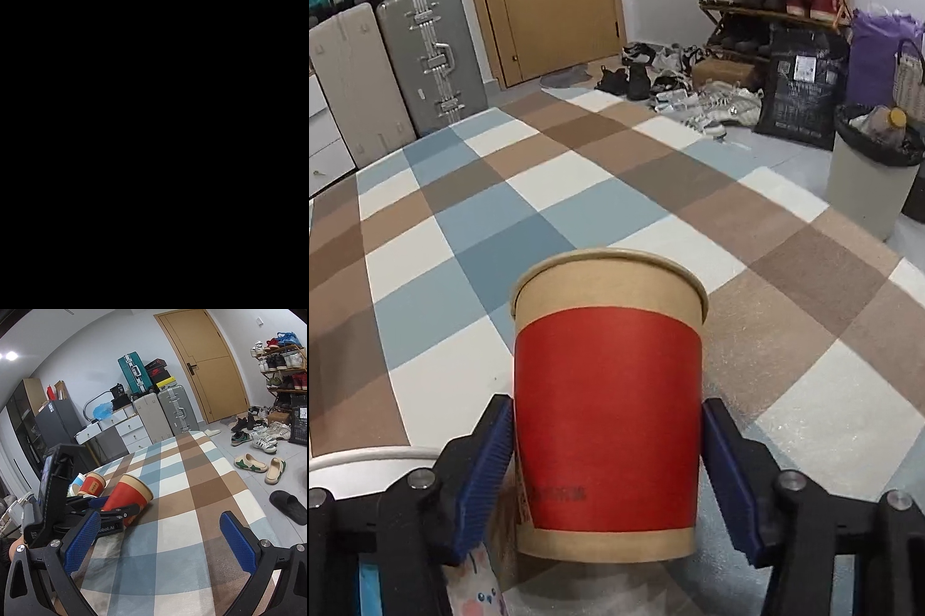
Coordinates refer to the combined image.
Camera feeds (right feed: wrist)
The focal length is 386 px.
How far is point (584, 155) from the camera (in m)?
0.307
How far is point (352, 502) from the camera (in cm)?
6.6
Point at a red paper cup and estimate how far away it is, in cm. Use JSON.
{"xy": [609, 412], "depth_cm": 9.3}
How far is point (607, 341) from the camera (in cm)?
9.9
